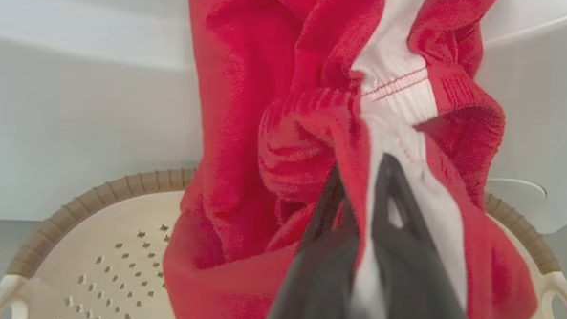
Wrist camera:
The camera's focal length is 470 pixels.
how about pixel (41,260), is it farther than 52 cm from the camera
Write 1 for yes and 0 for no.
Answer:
0
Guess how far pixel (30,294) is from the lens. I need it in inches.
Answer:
9.7 in
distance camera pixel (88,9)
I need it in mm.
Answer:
217 mm
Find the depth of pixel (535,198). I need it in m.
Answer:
0.314 m
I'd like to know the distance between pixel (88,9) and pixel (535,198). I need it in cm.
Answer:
30.0 cm
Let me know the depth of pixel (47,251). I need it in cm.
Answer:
25.3 cm
